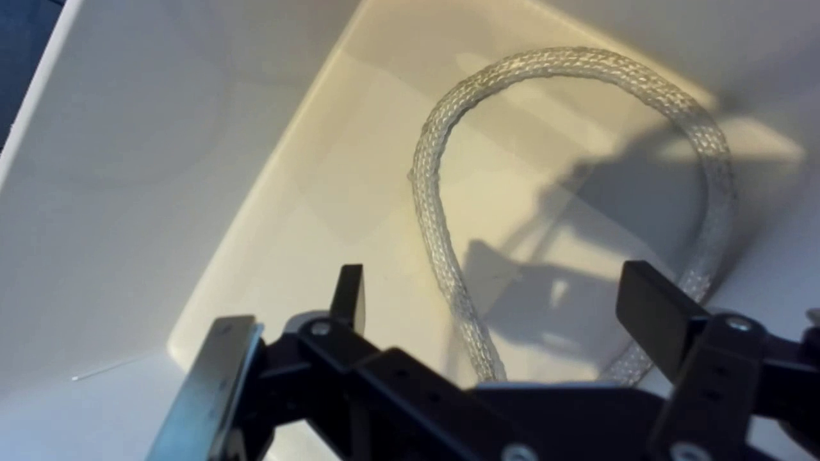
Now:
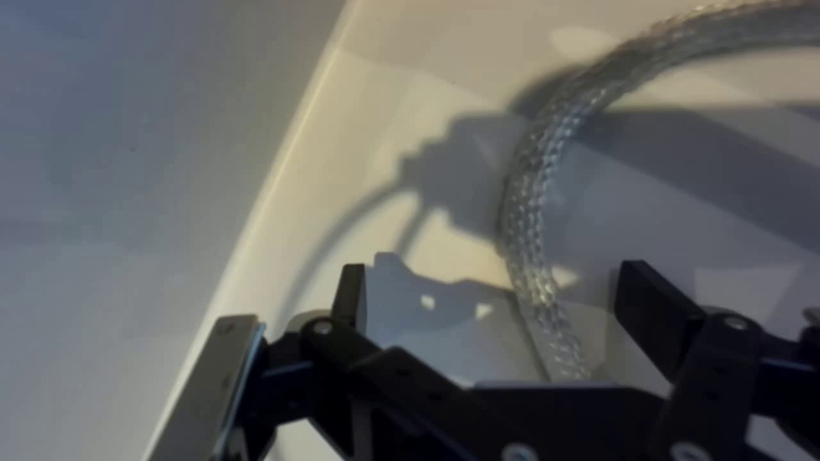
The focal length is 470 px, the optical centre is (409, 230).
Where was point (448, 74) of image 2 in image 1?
[398, 74]
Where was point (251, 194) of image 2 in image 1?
[278, 133]
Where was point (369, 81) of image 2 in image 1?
[354, 73]
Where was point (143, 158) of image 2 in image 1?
[223, 102]
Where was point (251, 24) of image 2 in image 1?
[286, 36]
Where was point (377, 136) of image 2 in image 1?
[355, 106]
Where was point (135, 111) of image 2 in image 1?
[222, 77]
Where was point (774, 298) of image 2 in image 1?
[554, 220]
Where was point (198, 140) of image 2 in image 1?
[251, 96]
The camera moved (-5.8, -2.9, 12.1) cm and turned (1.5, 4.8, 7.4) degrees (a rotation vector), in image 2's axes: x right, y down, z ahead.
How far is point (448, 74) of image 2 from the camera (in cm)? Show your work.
Same point in image 1: (398, 74)
Lens distortion: small
Corrected for the turn = (398, 74) rotated by (-1.5, -4.8, -7.4) degrees = (340, 92)
Disparity in x = 340 - 448 = -108 px
Pixels from centre = 340 - 409 = -69 px
Depth = (focal length × move right - pixels from centre × move ahead) / disparity = (470 × (-5.8) - (-69) × 12.1) / (-108) = (-2726 - (-834.9)) / (-108) = -1891.1 / (-108) = 17.5 cm
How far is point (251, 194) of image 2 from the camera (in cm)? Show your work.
Same point in image 1: (278, 133)
Lens distortion: small
Corrected for the turn = (278, 133) rotated by (-1.5, -4.8, -7.4) degrees = (224, 164)
Disparity in y = 164 - 194 = -30 px
Pixels from centre = 164 - 230 = -66 px
Depth = (focal length × move down - pixels from centre × move ahead) / disparity = (470 × (-2.9) - (-66) × 12.1) / (-30) = (-1363 - (-798.6)) / (-30) = -564.4 / (-30) = 18.8 cm
